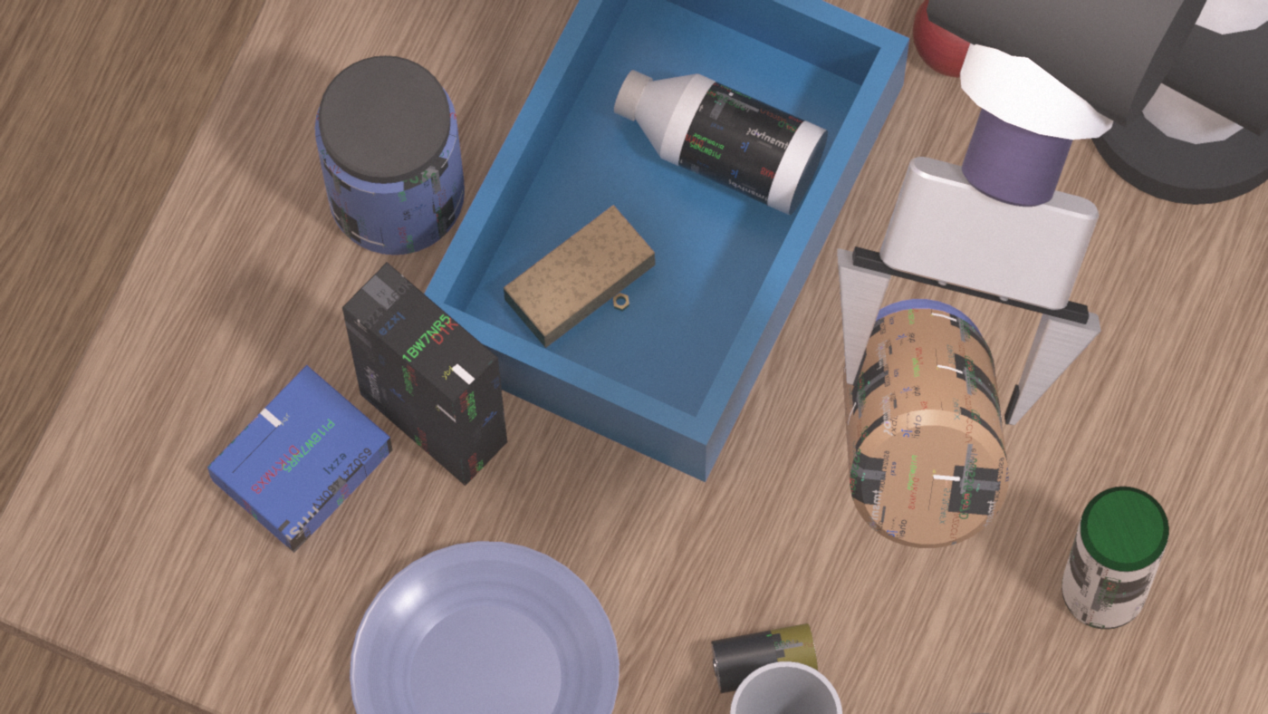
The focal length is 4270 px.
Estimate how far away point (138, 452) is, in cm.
269.3
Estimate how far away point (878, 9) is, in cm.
279.0
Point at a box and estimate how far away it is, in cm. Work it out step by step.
Location: (579, 275)
Opposite edges: (522, 319), (636, 232)
Size in the image = √((636 - 522)² + (319 - 232)²) = 143 px
Real size ≈ 9.3 cm
Depth = focal length × real size / size in the image = 4270 × 9.3 / 143 = 277.7 cm
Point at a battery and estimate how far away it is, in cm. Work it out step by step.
Location: (760, 653)
Opposite edges: (713, 667), (814, 649)
Size in the image = √((814 - 713)² + (667 - 649)²) = 103 px
Real size ≈ 6.3 cm
Depth = focal length × real size / size in the image = 4270 × 6.3 / 103 = 261.2 cm
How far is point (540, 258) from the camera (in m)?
2.731
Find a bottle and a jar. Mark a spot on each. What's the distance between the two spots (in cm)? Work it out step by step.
Bottle: at (725, 136), depth ≈ 269.7 cm
Jar: at (390, 155), depth ≈ 261.6 cm
Gap in the image plane ≈ 20.7 cm
Depth gap = 269.7 - 261.6 = 8.1 cm
Distance = √(gap in the image plane² + depth gap²) = √(20.7² + 8.1²) = 22.2 cm
